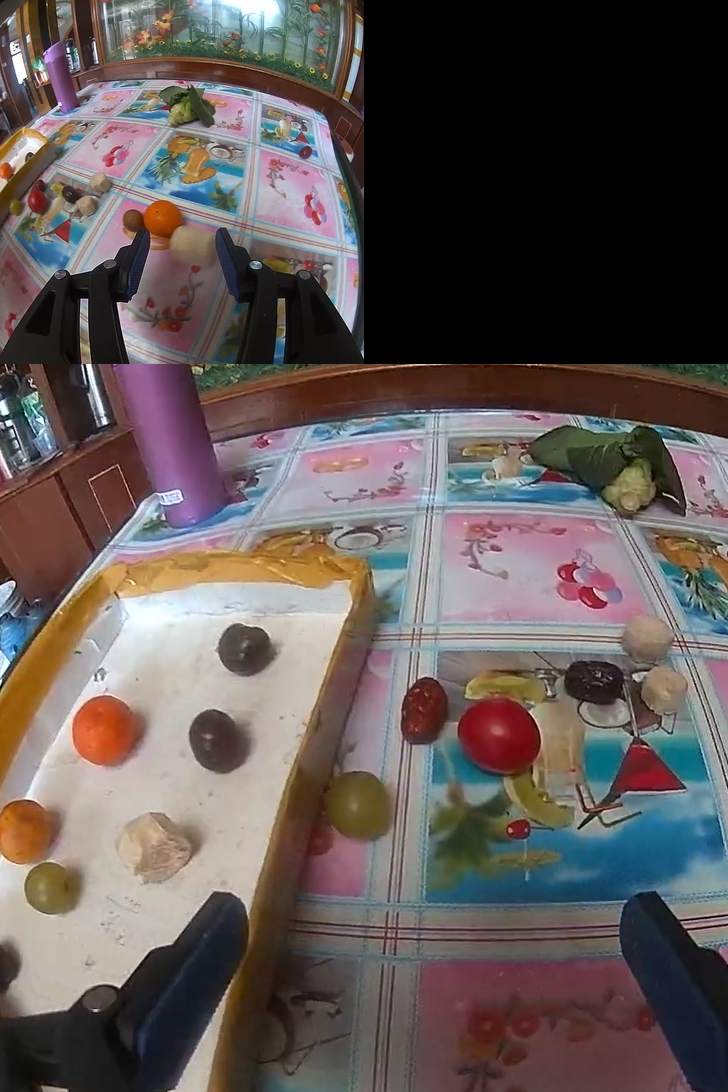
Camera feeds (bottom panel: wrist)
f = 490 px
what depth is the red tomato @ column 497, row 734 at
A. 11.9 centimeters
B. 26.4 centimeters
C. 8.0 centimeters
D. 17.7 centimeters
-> D
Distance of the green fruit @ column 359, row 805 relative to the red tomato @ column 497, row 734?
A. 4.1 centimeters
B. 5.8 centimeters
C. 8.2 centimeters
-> B
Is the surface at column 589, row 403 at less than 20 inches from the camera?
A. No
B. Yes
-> A
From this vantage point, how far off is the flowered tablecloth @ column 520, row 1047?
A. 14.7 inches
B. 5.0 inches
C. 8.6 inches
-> B
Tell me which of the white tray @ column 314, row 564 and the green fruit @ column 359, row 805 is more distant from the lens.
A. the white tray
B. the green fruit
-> A
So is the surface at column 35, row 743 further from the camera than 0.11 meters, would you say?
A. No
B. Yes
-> B
